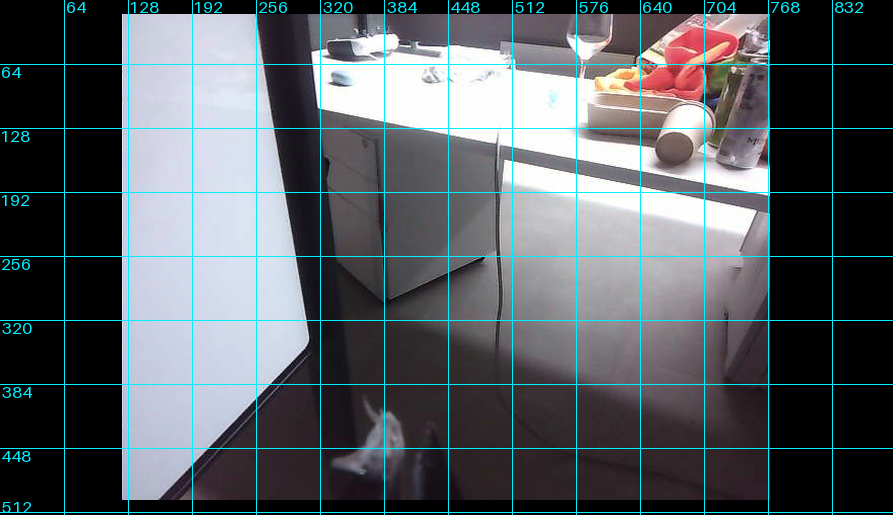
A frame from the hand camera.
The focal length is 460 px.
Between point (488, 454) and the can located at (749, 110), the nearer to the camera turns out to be the can located at (749, 110).
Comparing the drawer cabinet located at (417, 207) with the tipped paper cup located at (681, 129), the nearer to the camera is the tipped paper cup.
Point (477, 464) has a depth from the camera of 1083mm.
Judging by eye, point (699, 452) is 1118mm from the camera.
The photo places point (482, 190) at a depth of 1641mm.
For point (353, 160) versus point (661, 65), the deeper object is point (353, 160).
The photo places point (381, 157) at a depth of 1273mm.
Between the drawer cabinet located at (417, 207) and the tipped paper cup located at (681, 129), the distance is 886mm.
